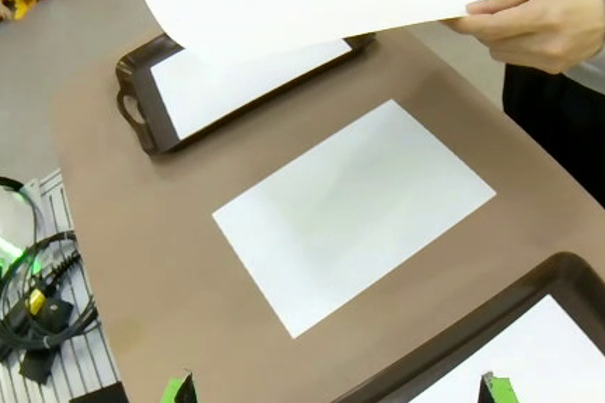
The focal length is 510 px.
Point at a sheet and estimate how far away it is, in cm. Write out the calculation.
Location: (348, 209)
Edges: (253, 276), (442, 144)
Size in the image = √((442 - 253)² + (276 - 144)²) = 231 px
Physical size ≈ 29.2 cm
Distance from the camera = focal length × physical size / size in the image = 510 × 29.2 / 231 = 64.5 cm
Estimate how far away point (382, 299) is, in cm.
55.6
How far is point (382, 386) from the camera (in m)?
0.51
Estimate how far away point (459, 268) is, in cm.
55.7
